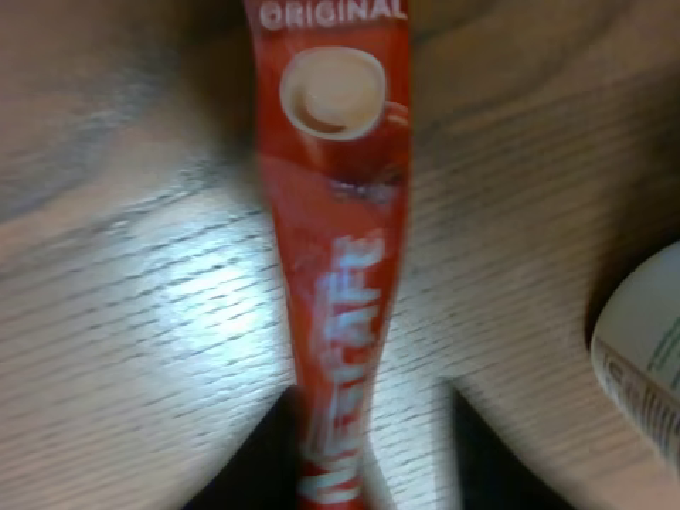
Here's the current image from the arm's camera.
### Which is farther from the spot the photo was taken from, point (81, 418) or point (67, 261)? Tell me briefly.
For point (81, 418) versus point (67, 261), the deeper object is point (81, 418).

### If I'm looking through this camera, how far away is point (418, 445)? Round it. Use a full sentence.
From where the picture was taken, point (418, 445) is about 6 in away.

### So how far away from us is point (132, 435) in this picture? Round it. Tell me briefly.
In camera coordinates, point (132, 435) has a depth of 6 in.

### the depth at point (520, 373)? Round it. Tell me briefly.
Measured from the camera, point (520, 373) is 6 in away.

### Please determine whether point (541, 335) is closer to the camera than point (196, 187). Return a boolean.
False

### Measure how far point (418, 445) and point (541, 335) are from each other. Round it. Use a full sentence.
Point (541, 335) lies at a distance from point (418, 445) of about 2 in.

